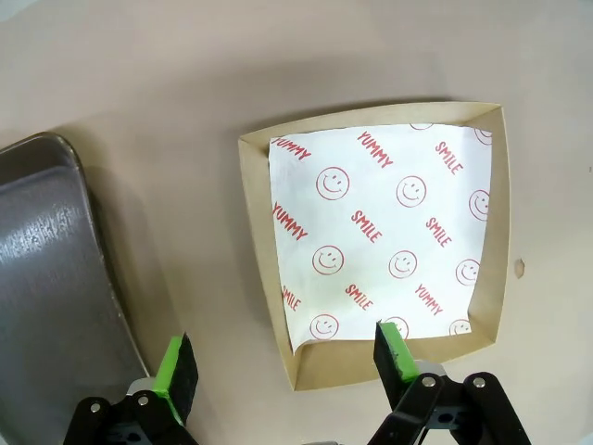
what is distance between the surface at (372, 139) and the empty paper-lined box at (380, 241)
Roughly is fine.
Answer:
About 6 centimeters, straight-line.
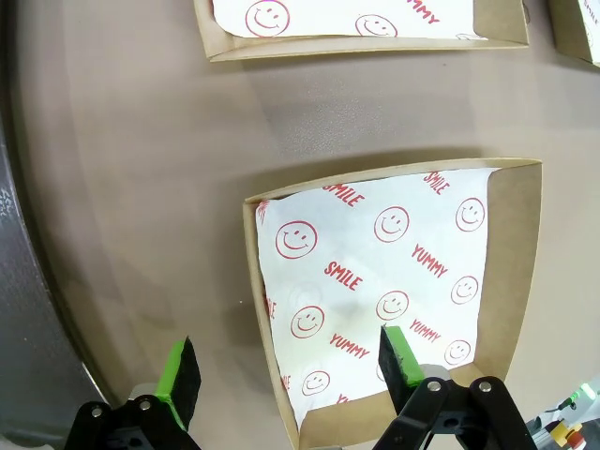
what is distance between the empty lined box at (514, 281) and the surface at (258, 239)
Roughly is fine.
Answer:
About 14 centimeters, straight-line.
